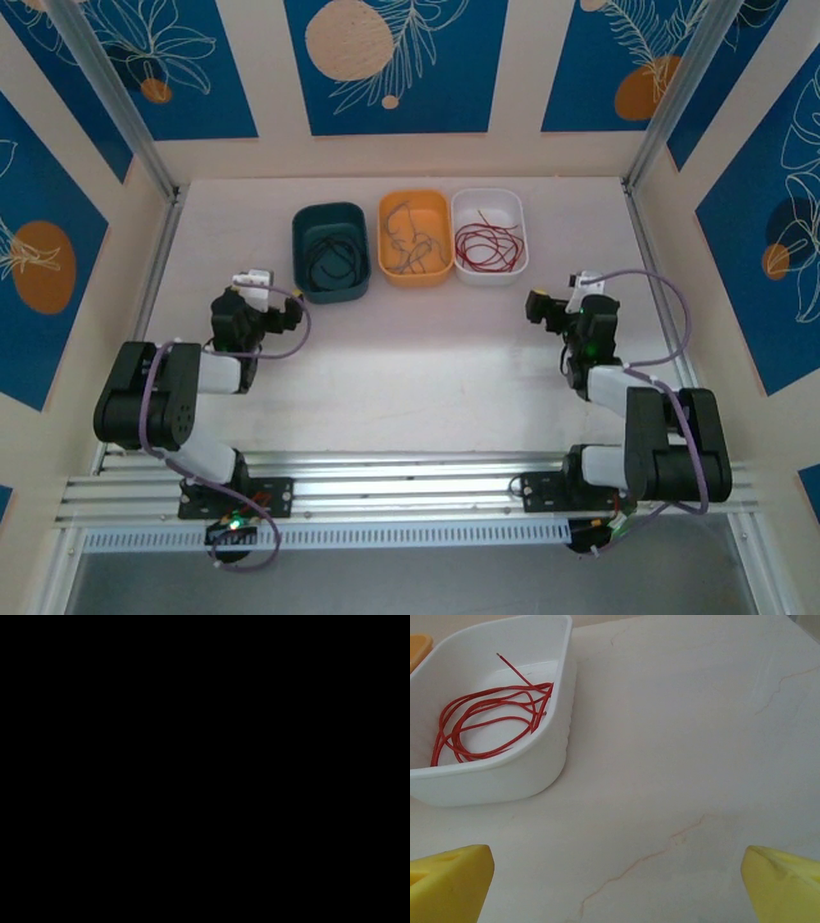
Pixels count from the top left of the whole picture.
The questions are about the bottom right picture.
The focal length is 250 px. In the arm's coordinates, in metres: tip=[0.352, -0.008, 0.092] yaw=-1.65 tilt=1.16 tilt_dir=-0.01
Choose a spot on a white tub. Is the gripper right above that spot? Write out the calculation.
White tub: pixel (506, 782)
Going straight down, the gripper lands at: (634, 903)
Error right in the picture ≈ -0.087 m
Error up in the picture ≈ 0.074 m
Picture right, in the arm's axes = (cos(yaw), sin(yaw)) = (cos(-1.65), sin(-1.65)) = (-0.079, -0.997)
Picture up, in the arm's axes = (-sin(yaw), cos(yaw)) = (0.997, -0.079)
Move = error right × picture right + error up × picture up = -0.087 × (-0.079, -0.997) + 0.074 × (0.997, -0.079) = (0.081, 0.081) m
New position = tip + move = (0.352, -0.008) + (0.081, 0.081) = (0.433, 0.073) m
Distance to move = √(0.081² + 0.081²) = 0.115 m
Lined up (within 0.02 m)? 0.115 ≥ 0.02, so no
